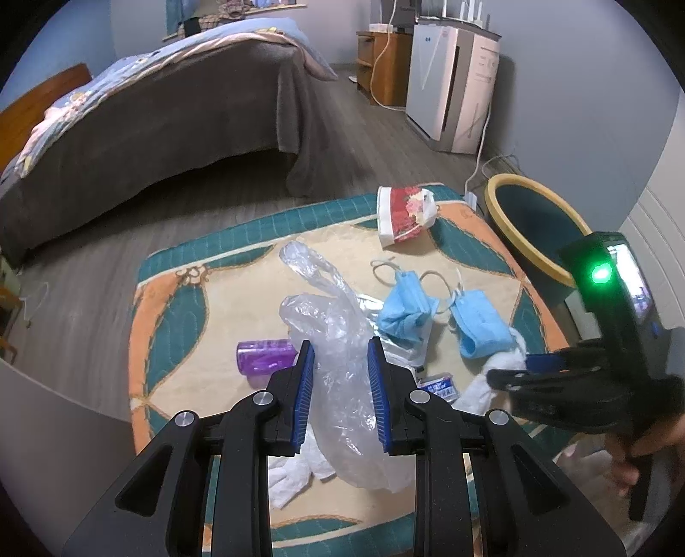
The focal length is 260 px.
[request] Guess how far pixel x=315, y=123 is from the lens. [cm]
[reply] 71
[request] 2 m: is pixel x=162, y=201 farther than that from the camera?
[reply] No
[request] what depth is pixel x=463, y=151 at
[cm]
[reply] 97
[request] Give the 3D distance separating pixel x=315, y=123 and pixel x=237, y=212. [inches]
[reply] 14
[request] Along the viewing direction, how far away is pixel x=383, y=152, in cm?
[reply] 94
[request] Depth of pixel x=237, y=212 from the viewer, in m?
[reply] 0.72
